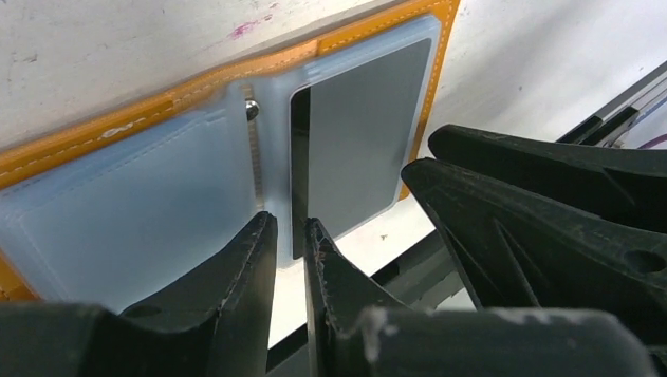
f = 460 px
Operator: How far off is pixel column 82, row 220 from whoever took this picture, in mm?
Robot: 102 mm
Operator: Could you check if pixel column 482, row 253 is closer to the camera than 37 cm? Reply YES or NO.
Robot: YES
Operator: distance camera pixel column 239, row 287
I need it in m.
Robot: 0.087 m
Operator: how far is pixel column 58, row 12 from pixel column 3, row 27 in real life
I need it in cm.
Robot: 1.0 cm
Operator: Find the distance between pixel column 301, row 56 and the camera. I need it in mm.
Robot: 126 mm
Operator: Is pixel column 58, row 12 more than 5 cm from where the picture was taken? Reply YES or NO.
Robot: YES
